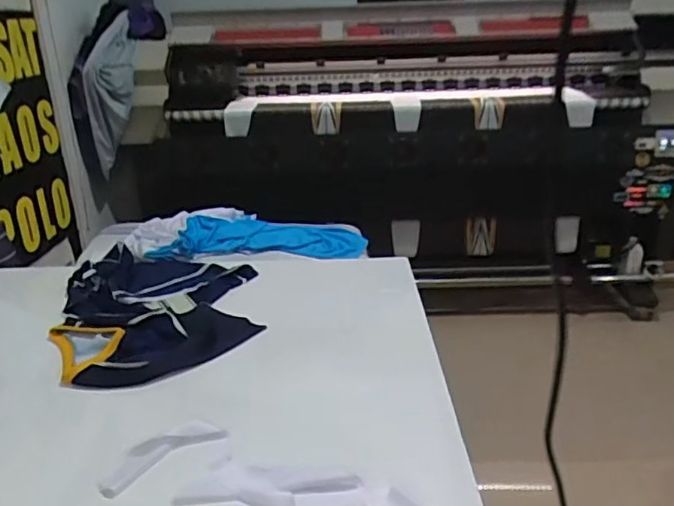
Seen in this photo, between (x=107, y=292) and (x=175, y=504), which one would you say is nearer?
(x=175, y=504)

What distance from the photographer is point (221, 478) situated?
78.2 cm

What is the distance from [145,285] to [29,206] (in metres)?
1.500

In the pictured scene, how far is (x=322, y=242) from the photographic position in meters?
1.748

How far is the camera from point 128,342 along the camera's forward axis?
43.62 inches

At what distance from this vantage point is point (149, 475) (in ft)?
2.602

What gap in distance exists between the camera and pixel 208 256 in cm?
163.6

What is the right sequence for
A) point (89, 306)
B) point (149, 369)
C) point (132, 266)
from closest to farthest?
point (149, 369) < point (89, 306) < point (132, 266)

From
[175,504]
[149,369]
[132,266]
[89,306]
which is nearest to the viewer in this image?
[175,504]

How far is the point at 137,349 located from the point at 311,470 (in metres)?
0.468

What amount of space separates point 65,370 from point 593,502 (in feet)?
5.628

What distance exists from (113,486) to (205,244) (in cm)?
95.2

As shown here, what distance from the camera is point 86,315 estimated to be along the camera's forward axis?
1.220 m

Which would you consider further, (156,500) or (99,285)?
(99,285)

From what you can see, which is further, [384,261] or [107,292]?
[384,261]

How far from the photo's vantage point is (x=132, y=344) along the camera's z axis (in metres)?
1.103

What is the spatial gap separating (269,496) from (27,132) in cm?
236.1

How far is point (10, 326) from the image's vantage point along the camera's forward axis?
1627 millimetres

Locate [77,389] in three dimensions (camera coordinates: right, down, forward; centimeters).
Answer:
(-44.4, 23.4, 100.8)

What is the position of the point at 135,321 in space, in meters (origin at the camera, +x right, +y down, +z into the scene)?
(-0.405, 0.136, 1.179)

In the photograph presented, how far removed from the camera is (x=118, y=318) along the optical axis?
1.208 m

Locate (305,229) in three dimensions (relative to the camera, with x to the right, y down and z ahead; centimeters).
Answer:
(-9.8, -7.2, 180.3)

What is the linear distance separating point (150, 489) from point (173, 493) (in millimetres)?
36
